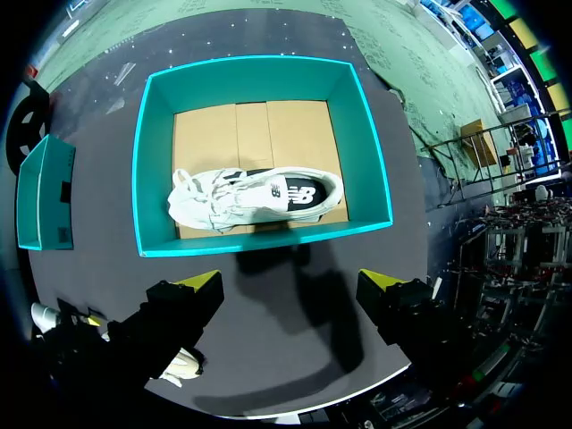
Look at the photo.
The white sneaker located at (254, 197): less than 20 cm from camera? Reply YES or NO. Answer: NO
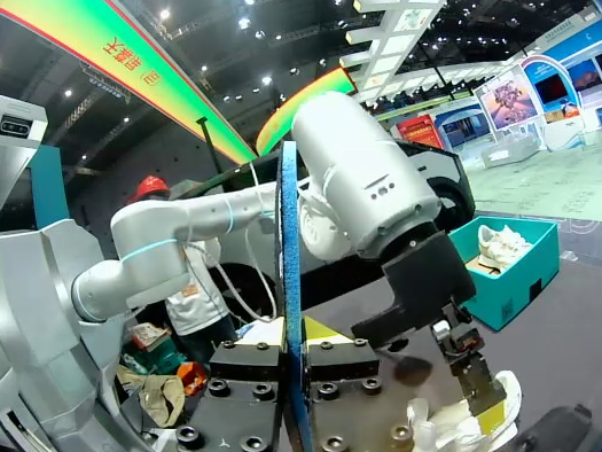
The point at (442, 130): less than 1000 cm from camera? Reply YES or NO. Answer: YES
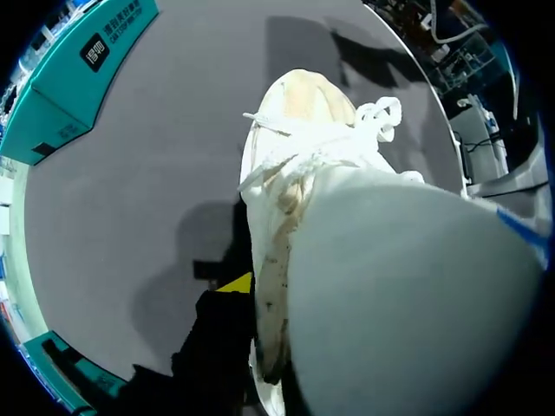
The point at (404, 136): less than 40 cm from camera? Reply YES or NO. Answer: YES
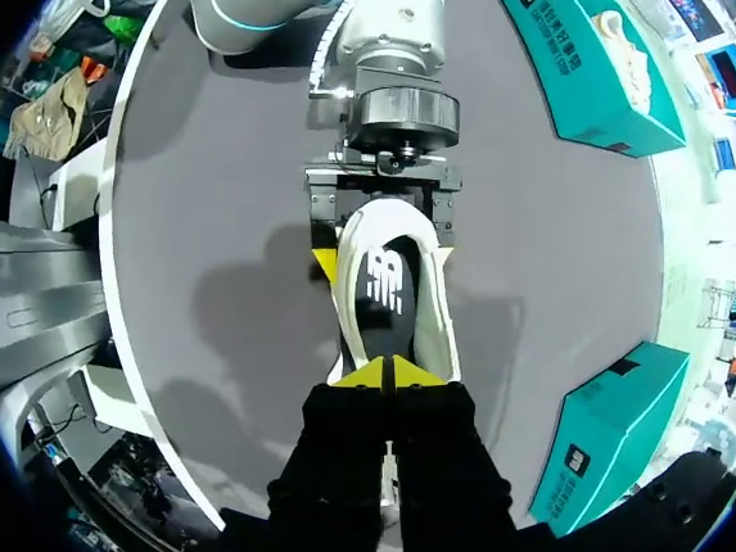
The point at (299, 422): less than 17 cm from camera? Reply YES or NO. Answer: NO
